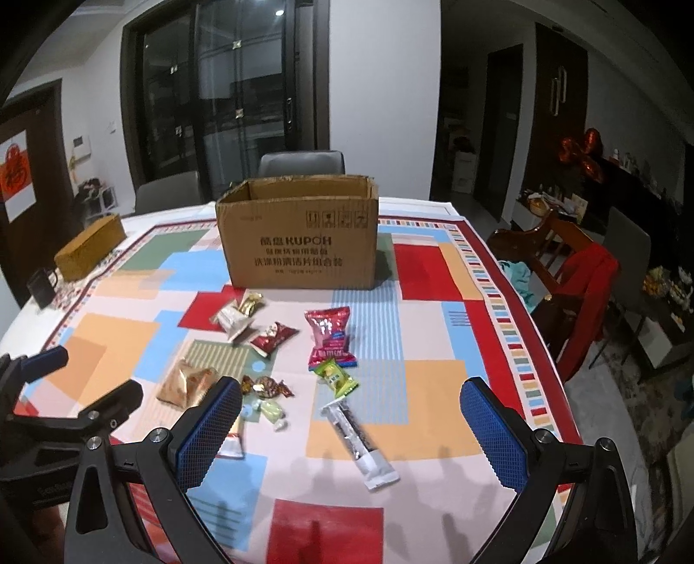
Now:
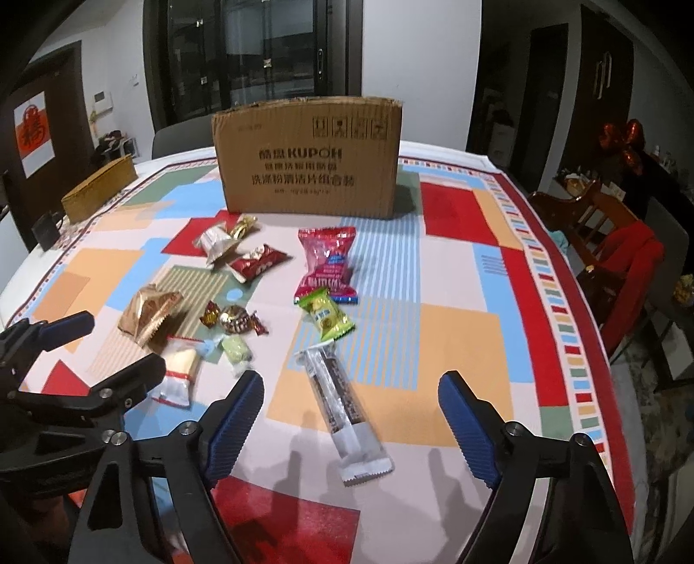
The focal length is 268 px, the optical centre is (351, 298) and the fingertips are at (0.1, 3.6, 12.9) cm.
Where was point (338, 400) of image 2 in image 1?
[357, 438]
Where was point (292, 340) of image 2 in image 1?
[313, 399]
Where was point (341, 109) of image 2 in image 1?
[329, 204]
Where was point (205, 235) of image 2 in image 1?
[222, 314]
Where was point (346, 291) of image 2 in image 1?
[348, 357]
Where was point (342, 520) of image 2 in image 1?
[371, 517]
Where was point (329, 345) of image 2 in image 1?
[343, 400]
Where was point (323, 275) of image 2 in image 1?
[330, 348]
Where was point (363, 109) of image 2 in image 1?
[348, 203]
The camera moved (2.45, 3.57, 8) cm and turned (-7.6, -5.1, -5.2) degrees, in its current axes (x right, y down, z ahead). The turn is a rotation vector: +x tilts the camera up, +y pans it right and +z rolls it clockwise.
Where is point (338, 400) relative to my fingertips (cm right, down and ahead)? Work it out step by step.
In image 1: (357, 438)
Lens distortion: significant, but it mostly cancels in the depth
Without the rotation = (357, 438) rotated by (7.6, 5.1, 5.2) degrees = (369, 397)
Shift in x = 369 - 338 = 31 px
Pixels from centre = 369 - 351 = 18 px
Depth = (focal length * move right - pixels from centre * move ahead) / shift = (268 * 2.45 - 18 * 8) / 31 = (656.6 - 144) / 31 = 512.6 / 31 = 16.5 cm
Right of the camera ~ -0.8 cm
Down from the camera ~ 6.6 cm
From the fingertips = (right, down, depth) - fingertips = (-0.8, 6.6, 16.5) - (0.1, 3.6, 12.9) = (-0.9, 3.0, 3.6) cm
Between the fingers? no
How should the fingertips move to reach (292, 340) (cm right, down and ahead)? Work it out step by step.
In image 1: (313, 399)
Lens distortion: small
Without the rotation = (313, 399) rotated by (7.6, 5.1, 5.2) degrees = (331, 357)
Shift in x = 331 - 292 = 39 px
Pixels from centre = 331 - 351 = -20 px
Depth = (focal length * move right - pixels from centre * move ahead) / shift = (268 * 2.45 - (-20) * 8) / 39 = (656.6 - (-160)) / 39 = 816.6 / 39 = 20.9 cm
Right of the camera ~ -4.7 cm
Down from the camera ~ 3.4 cm
From the fingertips = (right, down, depth) - fingertips = (-4.7, 3.4, 20.9) - (0.1, 3.6, 12.9) = (-4.8, -0.2, 8.0) cm
Between the fingers? no
